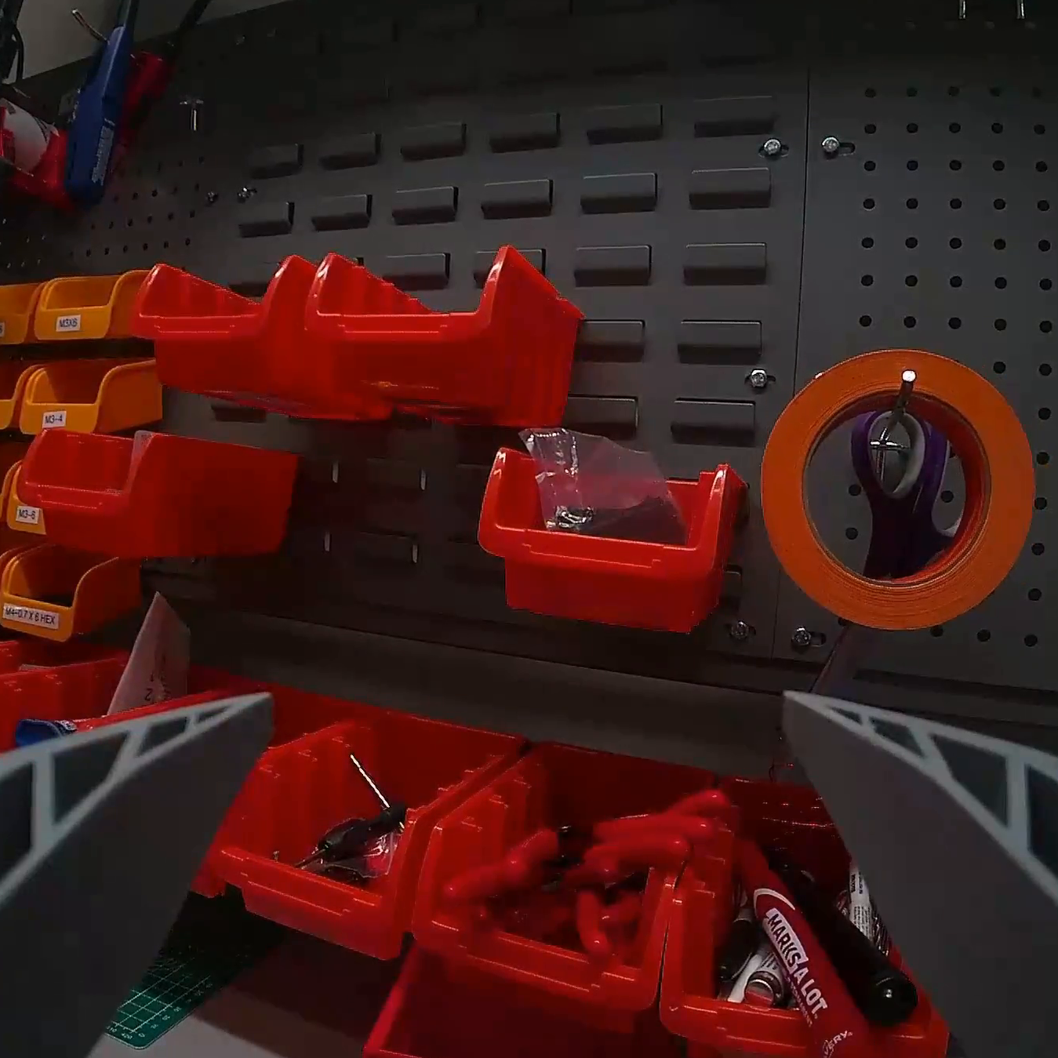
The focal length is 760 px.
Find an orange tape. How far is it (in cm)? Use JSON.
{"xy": [978, 422], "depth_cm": 30.1}
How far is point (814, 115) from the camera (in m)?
0.46
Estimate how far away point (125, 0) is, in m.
0.54
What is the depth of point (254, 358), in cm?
40.3
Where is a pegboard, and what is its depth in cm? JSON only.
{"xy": [623, 108], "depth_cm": 50.3}
